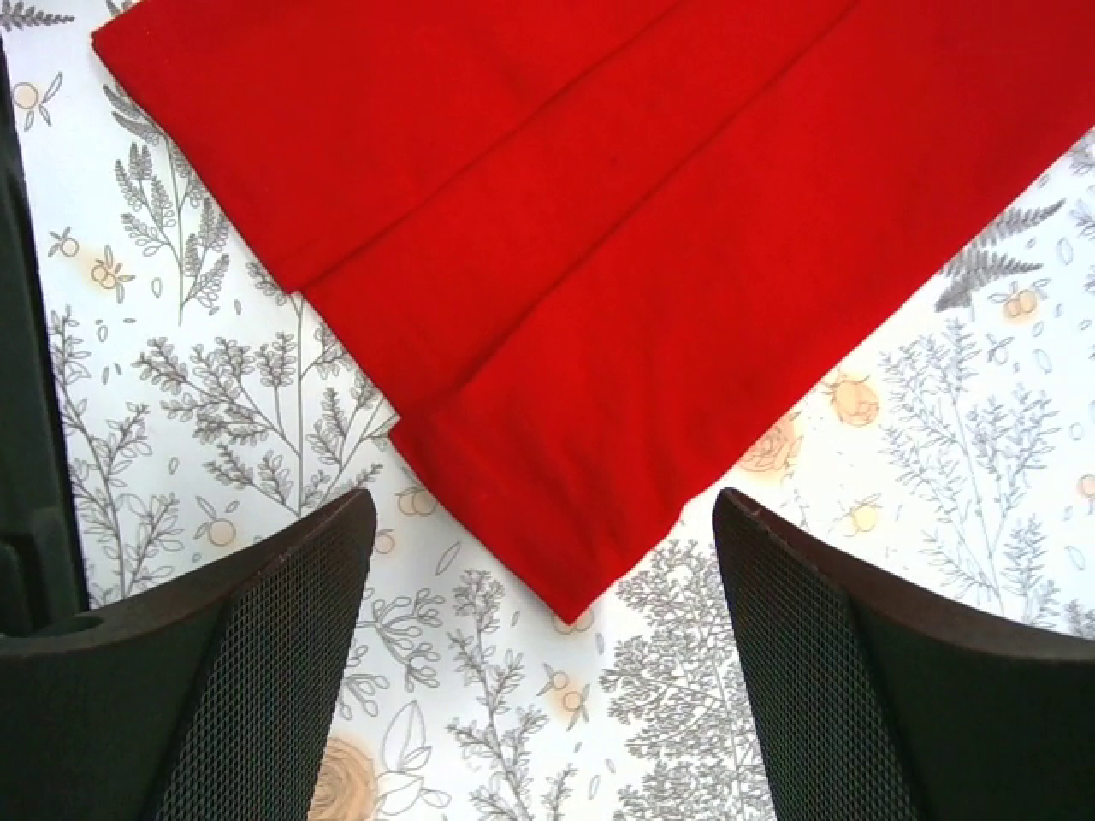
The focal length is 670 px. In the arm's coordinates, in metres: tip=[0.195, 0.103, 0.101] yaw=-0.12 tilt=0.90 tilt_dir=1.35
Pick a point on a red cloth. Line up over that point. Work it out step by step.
Red cloth: pixel (613, 223)
Going straight down, the gripper lands at: (514, 479)
Error right in the picture ≈ 0.036 m
Error up in the picture ≈ 0.092 m
Picture right, in the arm's axes = (cos(yaw), sin(yaw)) = (cos(-0.12), sin(-0.12)) = (0.993, -0.120)
Picture up, in the arm's axes = (-sin(yaw), cos(yaw)) = (0.120, 0.993)
Move = error right × picture right + error up × picture up = 0.036 × (0.993, -0.120) + 0.092 × (0.120, 0.993) = (0.047, 0.087) m
Goal = tip + move = (0.195, 0.103) + (0.047, 0.087) = (0.242, 0.190) m
Distance to move = √(0.047² + 0.087²) = 0.099 m
Lined up already (within 0.02 m)? 0.099 ≥ 0.02, so no
